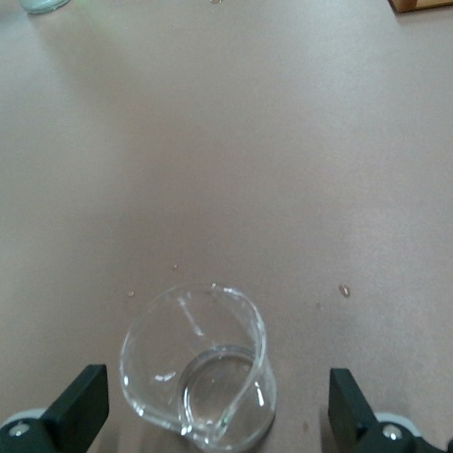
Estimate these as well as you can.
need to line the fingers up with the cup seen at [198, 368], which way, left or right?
left

